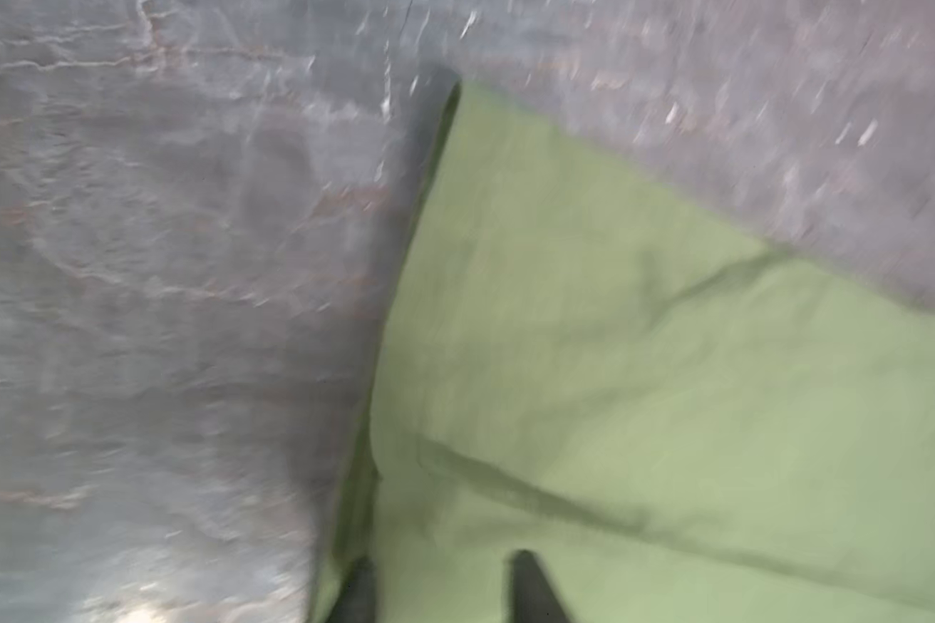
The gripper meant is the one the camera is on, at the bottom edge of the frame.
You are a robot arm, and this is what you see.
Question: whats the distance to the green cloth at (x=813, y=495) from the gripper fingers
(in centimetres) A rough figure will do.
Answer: 16 cm.

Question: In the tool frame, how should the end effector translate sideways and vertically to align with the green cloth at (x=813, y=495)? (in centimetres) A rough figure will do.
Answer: 14 cm right, then 5 cm down.

